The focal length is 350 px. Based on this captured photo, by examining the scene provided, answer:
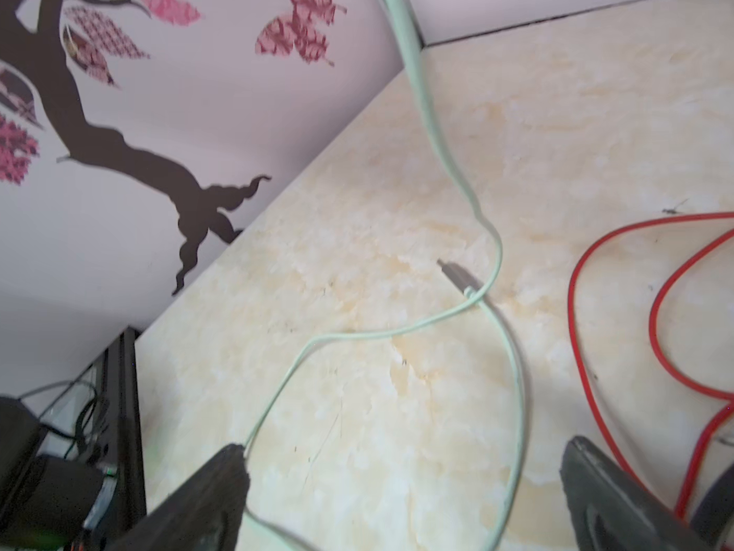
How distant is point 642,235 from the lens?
0.214m

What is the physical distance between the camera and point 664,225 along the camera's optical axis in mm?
209

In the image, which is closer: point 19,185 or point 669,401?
point 669,401

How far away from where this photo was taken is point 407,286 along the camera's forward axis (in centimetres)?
31.3

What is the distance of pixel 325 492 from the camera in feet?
0.807

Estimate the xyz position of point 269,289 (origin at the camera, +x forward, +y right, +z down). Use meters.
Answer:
(0.445, -0.116, 0.015)

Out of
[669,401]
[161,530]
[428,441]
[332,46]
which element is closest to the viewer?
[161,530]

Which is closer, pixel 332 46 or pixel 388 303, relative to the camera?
pixel 388 303

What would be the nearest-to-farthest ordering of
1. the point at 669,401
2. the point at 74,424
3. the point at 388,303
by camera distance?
the point at 669,401
the point at 388,303
the point at 74,424

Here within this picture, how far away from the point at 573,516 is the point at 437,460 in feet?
0.430

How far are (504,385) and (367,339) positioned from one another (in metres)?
0.124

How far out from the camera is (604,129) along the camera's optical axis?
0.284 m

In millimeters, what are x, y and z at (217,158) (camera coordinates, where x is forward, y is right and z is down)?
(622, -250, -188)

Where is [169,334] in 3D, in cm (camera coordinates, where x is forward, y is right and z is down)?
(52.6, -27.1, 7.5)

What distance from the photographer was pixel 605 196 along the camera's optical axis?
0.810 feet

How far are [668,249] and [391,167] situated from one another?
32.3 cm

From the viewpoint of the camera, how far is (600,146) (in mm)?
277

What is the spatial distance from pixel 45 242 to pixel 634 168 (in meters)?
0.725

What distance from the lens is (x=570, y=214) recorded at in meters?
0.256

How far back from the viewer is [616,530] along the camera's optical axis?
0.070m

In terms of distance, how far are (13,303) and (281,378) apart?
47.5 cm

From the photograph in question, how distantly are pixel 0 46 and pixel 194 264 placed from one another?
1.117ft

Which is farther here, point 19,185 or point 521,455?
point 19,185
